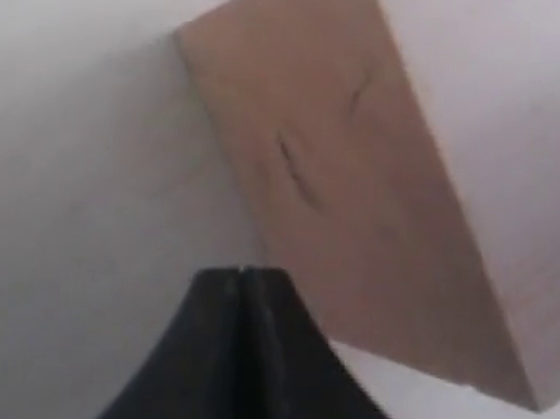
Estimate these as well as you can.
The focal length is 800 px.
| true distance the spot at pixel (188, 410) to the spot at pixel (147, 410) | 0.4 cm |
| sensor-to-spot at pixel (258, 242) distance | 19.7 cm |
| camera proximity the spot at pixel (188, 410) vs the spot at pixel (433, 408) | The spot at pixel (188, 410) |
